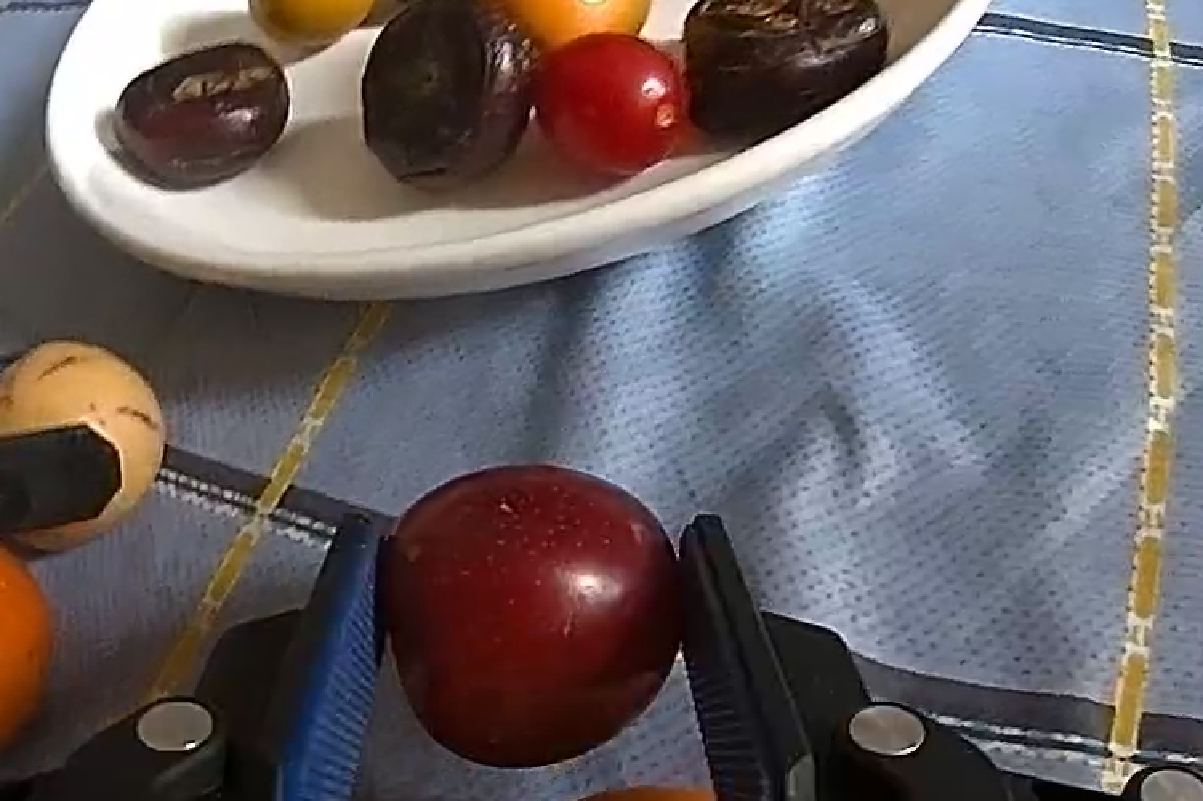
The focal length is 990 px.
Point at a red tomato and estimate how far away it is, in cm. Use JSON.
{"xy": [612, 101], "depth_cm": 18.3}
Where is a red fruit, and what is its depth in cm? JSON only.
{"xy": [532, 587], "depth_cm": 10.5}
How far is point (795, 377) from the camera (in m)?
0.17
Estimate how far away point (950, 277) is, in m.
0.17
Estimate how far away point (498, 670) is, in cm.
10.3
